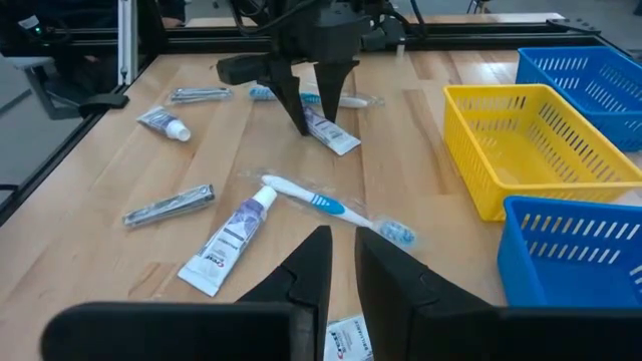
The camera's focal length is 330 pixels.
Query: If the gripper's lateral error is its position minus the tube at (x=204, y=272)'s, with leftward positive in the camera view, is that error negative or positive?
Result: negative
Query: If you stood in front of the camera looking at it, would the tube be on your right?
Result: yes
